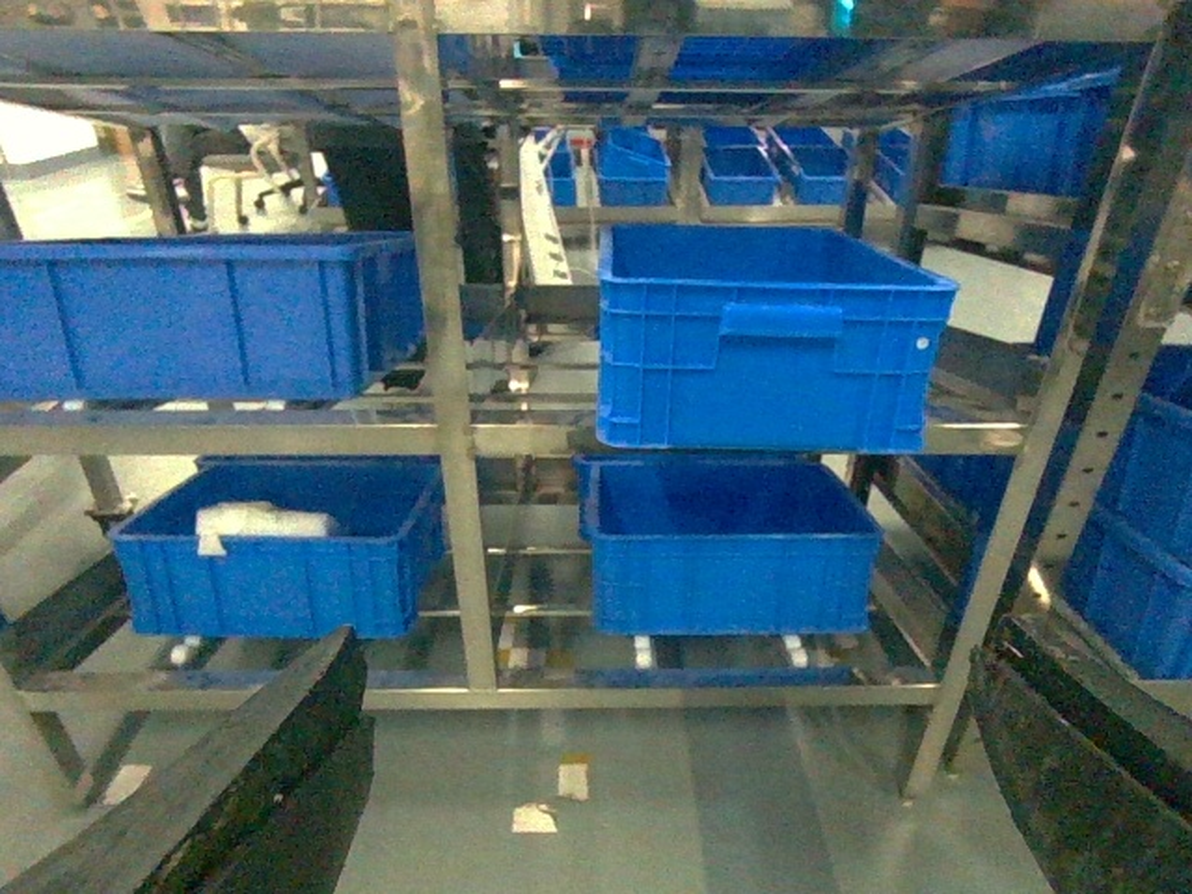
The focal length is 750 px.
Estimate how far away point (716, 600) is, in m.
1.11
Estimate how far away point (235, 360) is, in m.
0.83
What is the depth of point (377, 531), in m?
1.27
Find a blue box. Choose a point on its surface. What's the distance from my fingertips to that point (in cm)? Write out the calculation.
Where the fingertips would meet: pixel (683, 630), depth ≈ 10.0 cm
Blue box: pixel (751, 336), depth ≈ 67.1 cm
Forward = object depth − fingertip depth = 67.1 − 10.0 = 57.1 cm
Right of the fingertips ≈ 11.0 cm
Down from the fingertips ≈ -13.3 cm
Straight-line distance = √(forward² + right² + down²) = √(57.1² + 11.0² + (-13.3)²) = 59.7 cm
